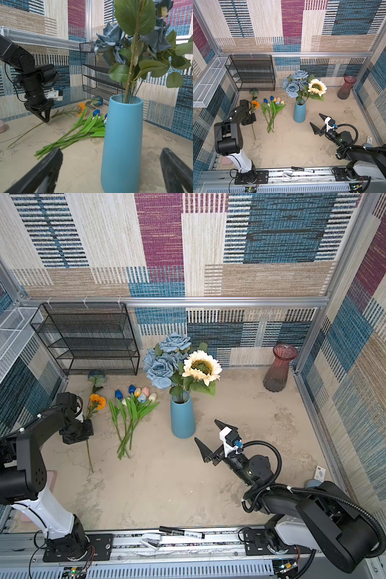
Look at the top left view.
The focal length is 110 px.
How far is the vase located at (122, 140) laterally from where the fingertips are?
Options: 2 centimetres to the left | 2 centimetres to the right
2 centimetres to the right
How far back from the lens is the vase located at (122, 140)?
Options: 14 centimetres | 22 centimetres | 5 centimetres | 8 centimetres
22 centimetres
